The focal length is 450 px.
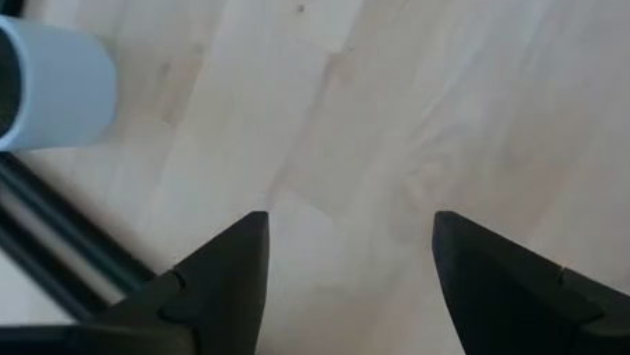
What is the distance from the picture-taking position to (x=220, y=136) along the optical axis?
32.0 cm

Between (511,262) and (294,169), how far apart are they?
226 millimetres

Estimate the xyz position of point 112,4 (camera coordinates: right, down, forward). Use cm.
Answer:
(-16.1, -13.7, 35.1)

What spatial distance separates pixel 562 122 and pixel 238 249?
0.670 ft

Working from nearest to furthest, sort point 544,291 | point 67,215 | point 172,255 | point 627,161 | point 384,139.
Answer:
point 544,291 → point 627,161 → point 384,139 → point 172,255 → point 67,215

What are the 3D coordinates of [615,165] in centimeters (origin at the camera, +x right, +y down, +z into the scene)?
(14.7, -0.6, 21.9)

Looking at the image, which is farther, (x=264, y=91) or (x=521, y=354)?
(x=264, y=91)

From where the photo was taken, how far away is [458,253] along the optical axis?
91 millimetres

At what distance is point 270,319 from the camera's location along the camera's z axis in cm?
31.7

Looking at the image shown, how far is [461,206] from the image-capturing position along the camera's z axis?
0.25 meters

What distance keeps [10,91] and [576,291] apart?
35.1 cm

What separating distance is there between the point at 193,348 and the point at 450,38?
0.752 ft

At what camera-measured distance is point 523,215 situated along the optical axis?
24.0 cm

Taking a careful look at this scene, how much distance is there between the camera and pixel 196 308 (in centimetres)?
6.3

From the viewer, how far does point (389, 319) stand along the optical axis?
28.0cm

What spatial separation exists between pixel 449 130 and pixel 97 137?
27.6 cm

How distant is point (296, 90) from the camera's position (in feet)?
0.95

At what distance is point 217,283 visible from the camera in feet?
0.23

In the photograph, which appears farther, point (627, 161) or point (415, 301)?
point (415, 301)

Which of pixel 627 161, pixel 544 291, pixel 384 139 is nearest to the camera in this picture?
pixel 544 291

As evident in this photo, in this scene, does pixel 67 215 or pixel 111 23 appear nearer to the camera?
pixel 111 23

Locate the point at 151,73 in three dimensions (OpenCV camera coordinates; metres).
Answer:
(-0.125, -0.080, 0.341)

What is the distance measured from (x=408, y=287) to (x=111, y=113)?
262 mm
